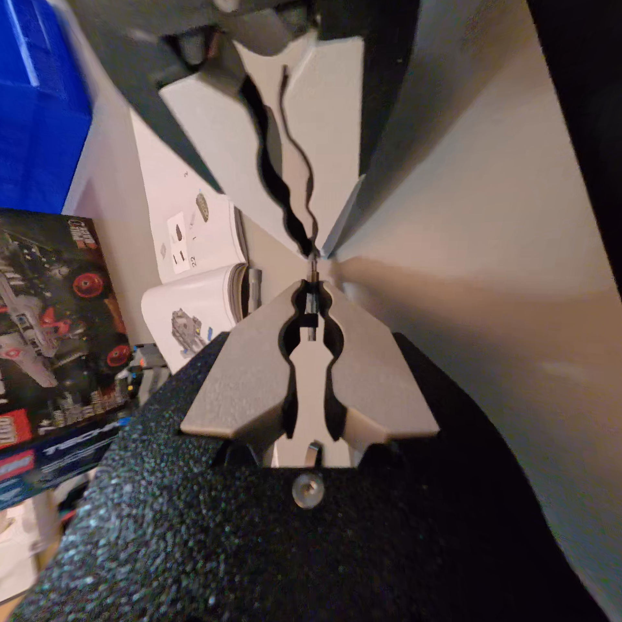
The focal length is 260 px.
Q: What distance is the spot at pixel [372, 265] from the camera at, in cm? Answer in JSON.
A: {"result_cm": 15.1}
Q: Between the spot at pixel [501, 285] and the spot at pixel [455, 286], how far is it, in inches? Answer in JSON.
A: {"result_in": 0.7}
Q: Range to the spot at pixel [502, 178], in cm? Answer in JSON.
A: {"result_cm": 11.3}
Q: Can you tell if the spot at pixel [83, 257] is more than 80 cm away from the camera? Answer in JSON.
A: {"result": false}
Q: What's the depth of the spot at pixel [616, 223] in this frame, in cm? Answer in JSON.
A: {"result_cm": 9.7}
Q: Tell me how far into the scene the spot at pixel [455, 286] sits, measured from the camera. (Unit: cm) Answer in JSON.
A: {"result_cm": 12.9}
